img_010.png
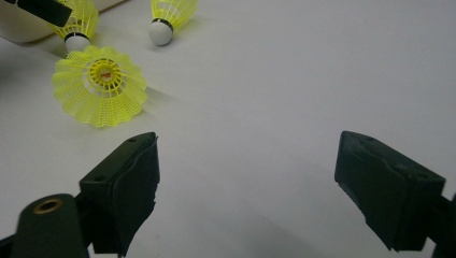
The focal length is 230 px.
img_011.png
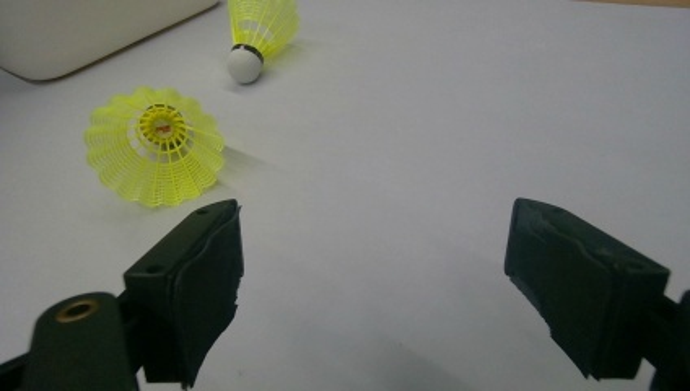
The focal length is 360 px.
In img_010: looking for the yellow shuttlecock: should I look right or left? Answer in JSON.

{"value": "left"}

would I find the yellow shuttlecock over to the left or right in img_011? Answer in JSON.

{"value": "left"}

